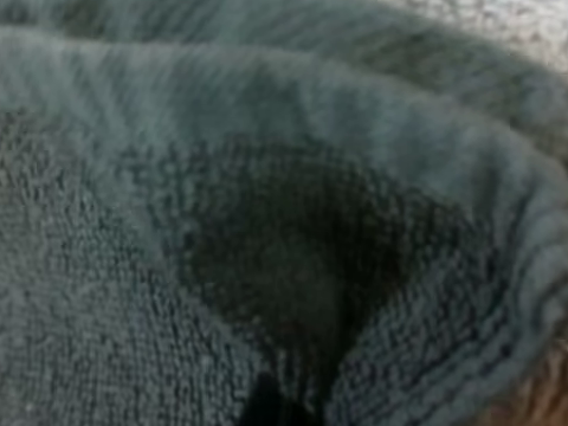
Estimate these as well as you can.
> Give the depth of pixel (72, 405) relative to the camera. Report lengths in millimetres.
The distance from the camera to pixel (72, 405) is 151 millimetres.
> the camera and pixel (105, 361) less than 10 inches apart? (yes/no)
Yes.
